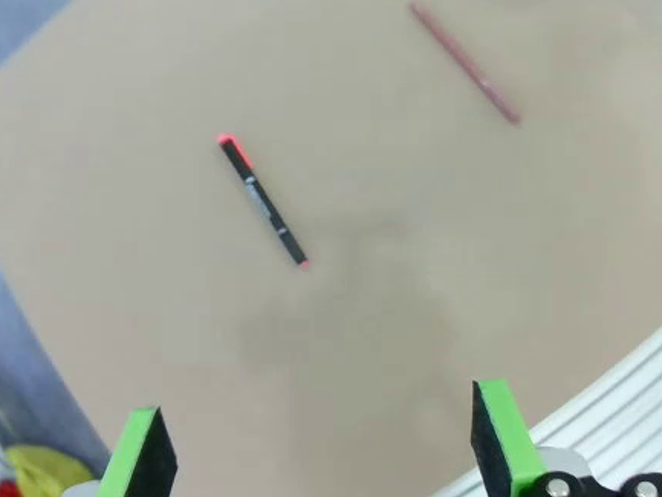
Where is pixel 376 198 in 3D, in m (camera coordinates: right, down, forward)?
(0.039, -0.043, 0.472)

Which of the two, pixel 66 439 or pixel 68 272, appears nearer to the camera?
pixel 68 272

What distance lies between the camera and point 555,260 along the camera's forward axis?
1.502 feet

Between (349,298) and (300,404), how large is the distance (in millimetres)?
103

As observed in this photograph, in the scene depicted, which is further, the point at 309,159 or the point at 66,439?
the point at 66,439

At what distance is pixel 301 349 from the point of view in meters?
0.48

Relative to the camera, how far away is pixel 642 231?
1.478ft

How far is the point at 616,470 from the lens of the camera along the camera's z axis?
1.902 ft

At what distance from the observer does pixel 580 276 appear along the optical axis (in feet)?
1.50

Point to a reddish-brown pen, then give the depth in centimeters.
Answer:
(464, 60), 46.2 centimeters

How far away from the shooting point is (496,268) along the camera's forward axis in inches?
18.21

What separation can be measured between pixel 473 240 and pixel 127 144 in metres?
0.33

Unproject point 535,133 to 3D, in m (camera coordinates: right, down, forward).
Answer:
(0.181, -0.101, 0.460)

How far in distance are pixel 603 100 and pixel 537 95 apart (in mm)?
65

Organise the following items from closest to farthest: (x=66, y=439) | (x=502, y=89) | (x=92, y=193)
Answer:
(x=502, y=89), (x=92, y=193), (x=66, y=439)

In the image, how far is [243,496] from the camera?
0.48 meters

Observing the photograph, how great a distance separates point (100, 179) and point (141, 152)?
5.0 centimetres

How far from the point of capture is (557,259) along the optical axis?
458 millimetres
